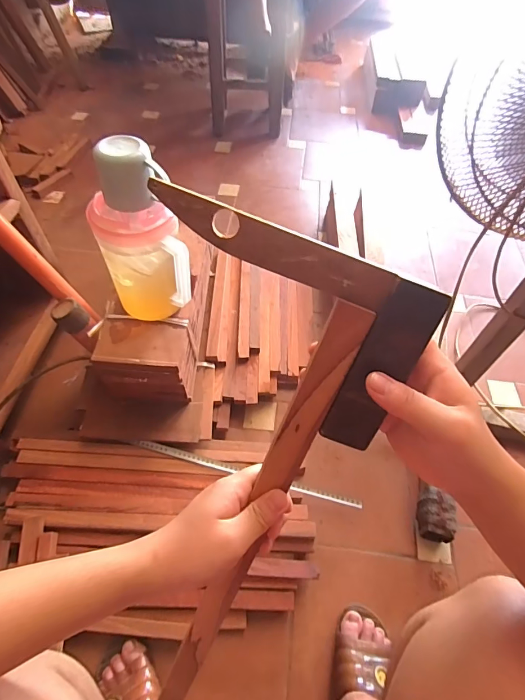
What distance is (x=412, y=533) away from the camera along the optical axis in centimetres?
78.6

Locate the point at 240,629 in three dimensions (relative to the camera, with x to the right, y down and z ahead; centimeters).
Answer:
(-3.8, 47.8, 66.1)

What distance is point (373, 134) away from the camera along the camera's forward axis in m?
1.824

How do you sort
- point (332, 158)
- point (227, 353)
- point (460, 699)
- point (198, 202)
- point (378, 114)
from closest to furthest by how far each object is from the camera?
point (198, 202) < point (460, 699) < point (227, 353) < point (332, 158) < point (378, 114)

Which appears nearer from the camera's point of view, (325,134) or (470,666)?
(470,666)

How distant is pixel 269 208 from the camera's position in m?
1.403

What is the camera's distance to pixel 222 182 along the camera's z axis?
1482 mm

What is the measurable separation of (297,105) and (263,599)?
2156mm

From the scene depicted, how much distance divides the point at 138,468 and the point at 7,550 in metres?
0.244

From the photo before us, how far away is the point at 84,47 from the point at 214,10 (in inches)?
51.68

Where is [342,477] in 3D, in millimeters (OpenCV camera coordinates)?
(171, 273, 830)

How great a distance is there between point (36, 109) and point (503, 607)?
2.276m

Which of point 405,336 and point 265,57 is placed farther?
point 265,57

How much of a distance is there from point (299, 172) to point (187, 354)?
112.2 centimetres

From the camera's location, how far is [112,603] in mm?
275

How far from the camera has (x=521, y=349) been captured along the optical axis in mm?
1102

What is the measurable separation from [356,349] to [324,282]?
0.168ft

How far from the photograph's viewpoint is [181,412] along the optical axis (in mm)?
816

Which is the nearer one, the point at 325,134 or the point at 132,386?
the point at 132,386

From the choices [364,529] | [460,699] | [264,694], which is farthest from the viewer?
[364,529]

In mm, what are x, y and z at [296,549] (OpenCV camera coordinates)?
(63, 369, 715)

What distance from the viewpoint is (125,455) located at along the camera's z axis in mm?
798

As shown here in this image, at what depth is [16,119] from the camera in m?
1.652
